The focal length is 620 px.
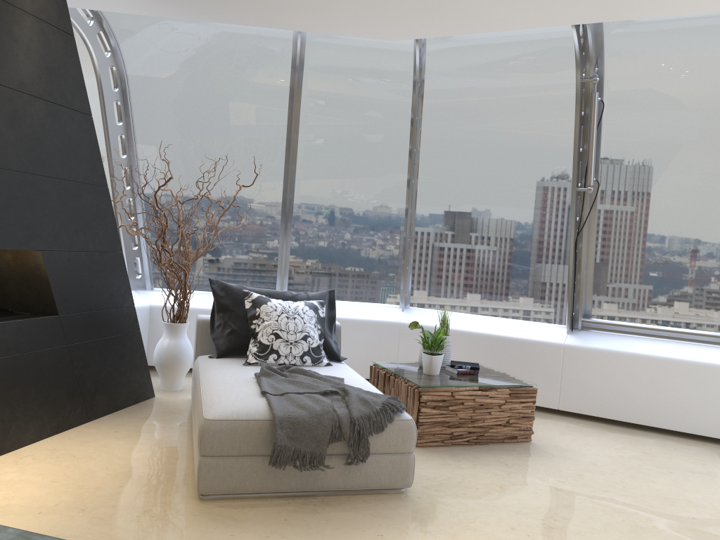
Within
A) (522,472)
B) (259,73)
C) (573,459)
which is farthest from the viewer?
(259,73)

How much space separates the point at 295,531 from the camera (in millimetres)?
2864

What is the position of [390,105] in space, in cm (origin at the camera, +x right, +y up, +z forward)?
(29, 157, 593)

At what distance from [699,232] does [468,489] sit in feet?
10.3

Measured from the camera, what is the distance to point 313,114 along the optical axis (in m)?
5.91

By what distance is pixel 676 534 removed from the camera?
3.15m

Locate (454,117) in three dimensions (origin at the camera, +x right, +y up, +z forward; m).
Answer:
(0.88, 1.42, 5.81)

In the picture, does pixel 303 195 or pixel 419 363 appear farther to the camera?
pixel 303 195

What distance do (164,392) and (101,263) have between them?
4.68 feet

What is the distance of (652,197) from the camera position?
523 cm

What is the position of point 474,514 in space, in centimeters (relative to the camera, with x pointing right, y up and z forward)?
(59, -126, 320)

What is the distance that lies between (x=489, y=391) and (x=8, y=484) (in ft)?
9.74

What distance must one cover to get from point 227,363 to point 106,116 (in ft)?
8.83

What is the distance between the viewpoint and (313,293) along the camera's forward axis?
4.98 m

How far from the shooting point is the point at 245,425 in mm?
3144

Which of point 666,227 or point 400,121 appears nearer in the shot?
point 666,227

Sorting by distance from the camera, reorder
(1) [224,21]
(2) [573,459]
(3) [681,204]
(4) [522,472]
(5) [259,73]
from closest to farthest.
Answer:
(4) [522,472] < (2) [573,459] < (1) [224,21] < (3) [681,204] < (5) [259,73]

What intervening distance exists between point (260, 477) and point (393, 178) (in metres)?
3.68

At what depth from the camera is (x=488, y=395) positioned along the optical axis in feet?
14.4

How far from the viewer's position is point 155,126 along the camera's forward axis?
19.2 ft

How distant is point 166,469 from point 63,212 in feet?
5.49

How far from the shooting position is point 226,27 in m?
5.38
